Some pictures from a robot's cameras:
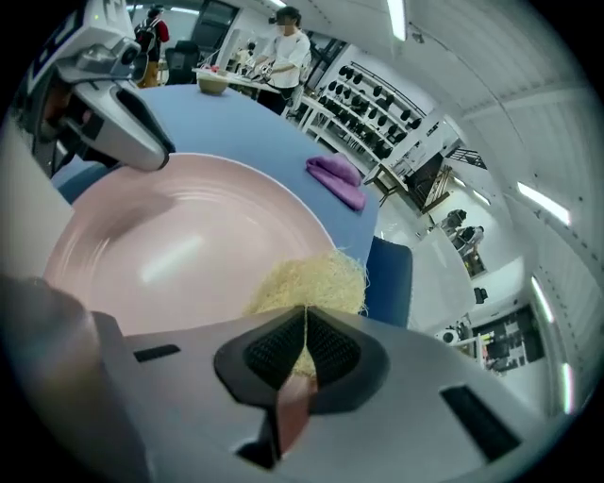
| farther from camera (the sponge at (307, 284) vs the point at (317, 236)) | the point at (317, 236) |
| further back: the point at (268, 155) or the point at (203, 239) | the point at (268, 155) |
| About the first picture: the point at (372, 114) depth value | 221.7 cm |
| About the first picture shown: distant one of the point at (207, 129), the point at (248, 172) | the point at (207, 129) |
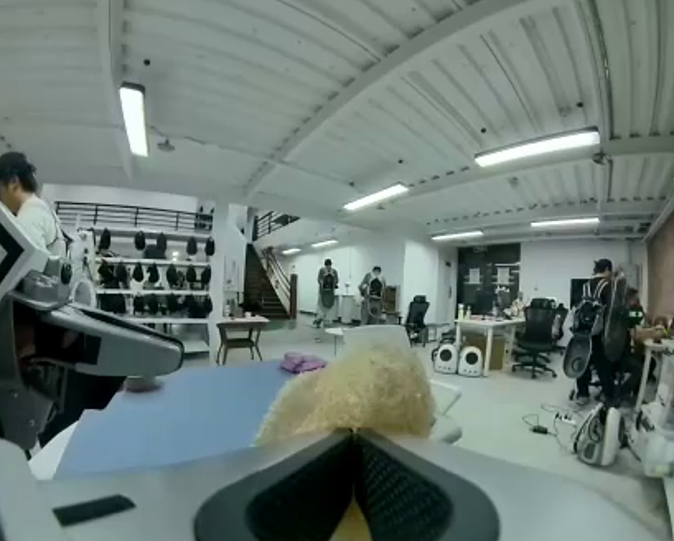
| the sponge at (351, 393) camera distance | 11.1 cm |
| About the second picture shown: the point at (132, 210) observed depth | 353.5 cm |
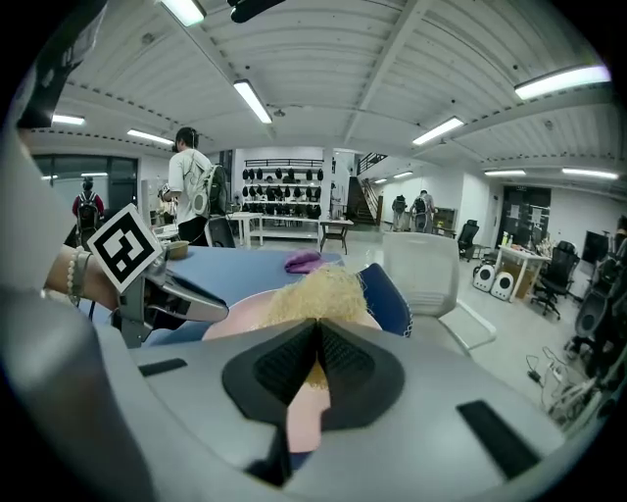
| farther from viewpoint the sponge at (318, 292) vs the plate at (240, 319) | the plate |
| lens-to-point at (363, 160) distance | 434.0 cm |
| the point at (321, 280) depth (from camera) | 12.9 cm |
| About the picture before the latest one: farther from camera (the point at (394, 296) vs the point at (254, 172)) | the point at (394, 296) |
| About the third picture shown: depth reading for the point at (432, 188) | 346.5 cm |
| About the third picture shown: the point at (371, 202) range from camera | 467.9 cm |
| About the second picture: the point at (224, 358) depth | 301.7 cm |
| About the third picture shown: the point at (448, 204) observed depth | 308.7 cm |
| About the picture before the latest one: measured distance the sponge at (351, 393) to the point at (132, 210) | 494.7 cm |
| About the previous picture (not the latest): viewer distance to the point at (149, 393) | 52.9 cm |
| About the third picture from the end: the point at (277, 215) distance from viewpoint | 14.7 cm |
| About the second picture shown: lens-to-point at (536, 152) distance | 181.4 cm |
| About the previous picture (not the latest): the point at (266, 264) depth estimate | 513.4 cm |
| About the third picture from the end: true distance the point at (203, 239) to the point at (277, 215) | 7.5 cm |
